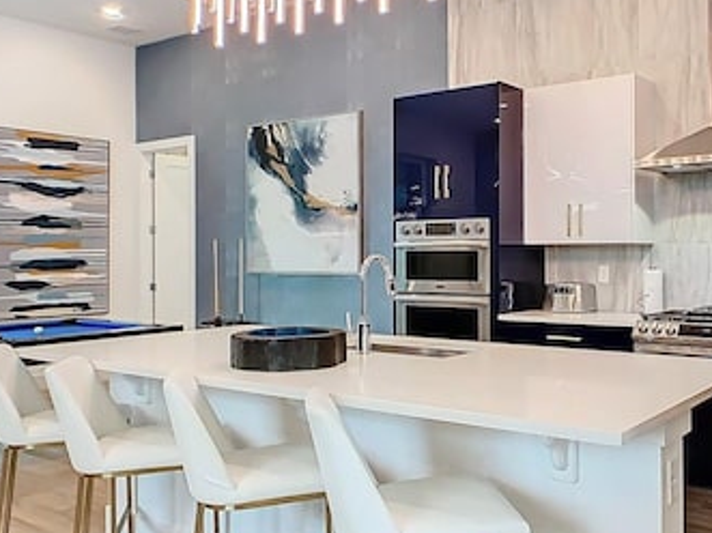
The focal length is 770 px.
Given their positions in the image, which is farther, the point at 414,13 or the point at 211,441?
the point at 414,13

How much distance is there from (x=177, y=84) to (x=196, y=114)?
422mm

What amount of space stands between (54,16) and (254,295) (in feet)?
9.97

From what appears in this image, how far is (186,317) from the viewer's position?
7.90 metres

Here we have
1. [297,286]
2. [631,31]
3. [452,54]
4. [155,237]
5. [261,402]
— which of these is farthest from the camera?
[155,237]

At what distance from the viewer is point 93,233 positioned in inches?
306

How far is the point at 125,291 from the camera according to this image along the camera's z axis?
26.4ft

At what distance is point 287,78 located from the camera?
684 cm

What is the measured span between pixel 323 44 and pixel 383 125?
99cm

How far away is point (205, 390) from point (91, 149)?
5343 mm

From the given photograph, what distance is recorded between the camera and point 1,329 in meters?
5.27

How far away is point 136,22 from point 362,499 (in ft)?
21.2

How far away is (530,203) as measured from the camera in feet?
15.8

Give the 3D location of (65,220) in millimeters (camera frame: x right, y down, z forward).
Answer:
(-2684, -437, 7594)

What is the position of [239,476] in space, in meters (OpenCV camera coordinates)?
(-0.32, 0.60, 2.25)

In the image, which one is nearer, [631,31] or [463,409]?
[463,409]

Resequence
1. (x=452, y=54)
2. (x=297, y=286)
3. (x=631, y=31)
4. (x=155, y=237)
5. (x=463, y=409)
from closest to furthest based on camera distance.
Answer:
(x=463, y=409) → (x=631, y=31) → (x=452, y=54) → (x=297, y=286) → (x=155, y=237)

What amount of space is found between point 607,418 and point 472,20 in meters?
4.34

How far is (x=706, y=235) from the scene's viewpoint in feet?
14.4

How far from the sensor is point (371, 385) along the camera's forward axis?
221 centimetres

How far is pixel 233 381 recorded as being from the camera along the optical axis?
7.93 ft

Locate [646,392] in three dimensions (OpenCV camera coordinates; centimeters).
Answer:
(78, 34, 198)

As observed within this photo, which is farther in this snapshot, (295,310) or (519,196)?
(295,310)
